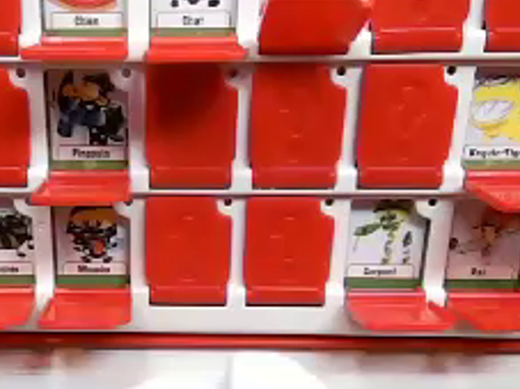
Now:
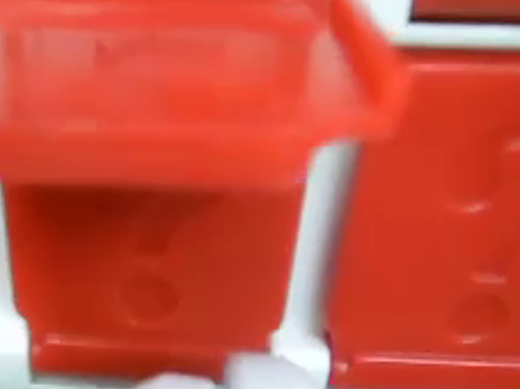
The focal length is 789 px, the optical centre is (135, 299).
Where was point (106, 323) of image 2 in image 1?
[78, 283]
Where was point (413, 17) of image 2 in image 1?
[151, 188]
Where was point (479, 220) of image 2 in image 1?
[181, 242]
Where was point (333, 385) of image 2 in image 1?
[150, 302]
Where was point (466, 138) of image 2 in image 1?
[171, 218]
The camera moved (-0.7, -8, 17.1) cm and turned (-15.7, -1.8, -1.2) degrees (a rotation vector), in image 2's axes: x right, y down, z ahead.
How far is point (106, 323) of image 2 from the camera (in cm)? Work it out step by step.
Same point in image 1: (78, 283)
Lens distortion: small
Without the rotation = (78, 283) rotated by (15.7, 1.8, 1.2) degrees = (104, 59)
Parallax in y = 59 - 323 = -264 px
Pixels from centre = 59 - 299 = -240 px
Depth = (focal length * move down - pixels from centre * move ahead) / parallax = (789 * (-8) - (-240) * 17.1) / (-264) = (-6312 - (-4104)) / (-264) = -2208 / (-264) = 8.4 cm
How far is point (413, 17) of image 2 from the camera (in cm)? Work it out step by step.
Same point in image 1: (151, 188)
Lens distortion: small
Without the rotation = (151, 188) rotated by (15.7, 1.8, 1.2) degrees = (183, -47)
Parallax in x = 183 - 413 = -230 px
Pixels from centre = 183 - 135 = 48 px
Depth = (focal length * move right - pixels from centre * move ahead) / parallax = (789 * (-0.7) - 48 * 17.1) / (-230) = (-552.3 - 820.8) / (-230) = -1373.1 / (-230) = 6.0 cm
